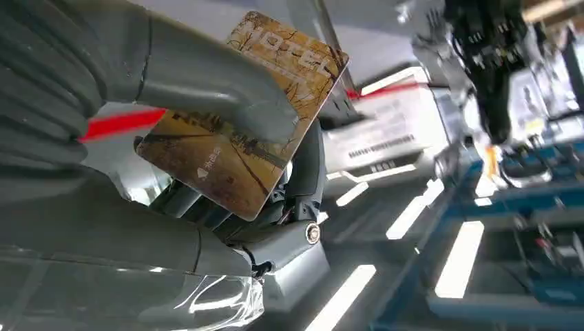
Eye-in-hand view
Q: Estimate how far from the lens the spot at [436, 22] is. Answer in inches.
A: 65.9 inches
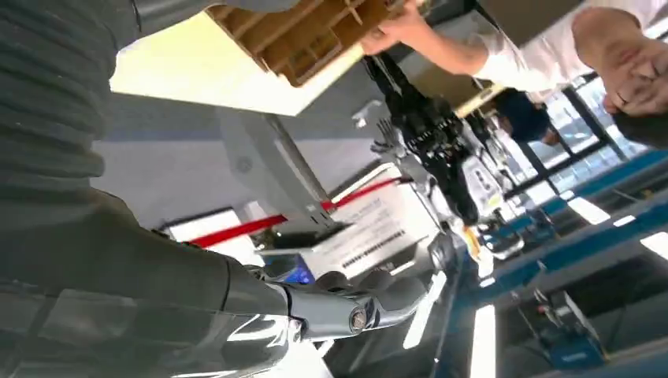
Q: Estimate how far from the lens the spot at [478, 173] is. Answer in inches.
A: 83.2 inches
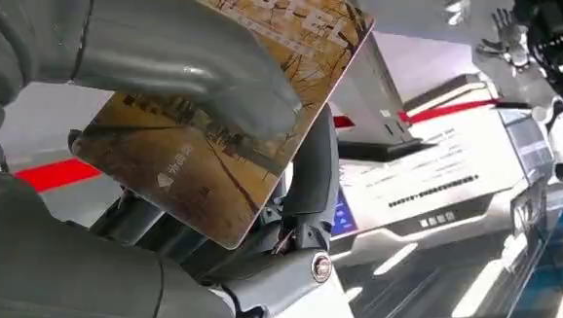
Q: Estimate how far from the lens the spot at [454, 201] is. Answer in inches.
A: 298.6 inches
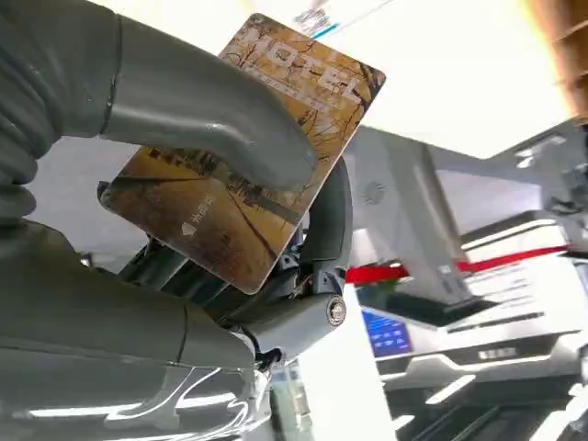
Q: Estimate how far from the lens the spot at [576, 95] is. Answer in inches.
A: 7.0 inches
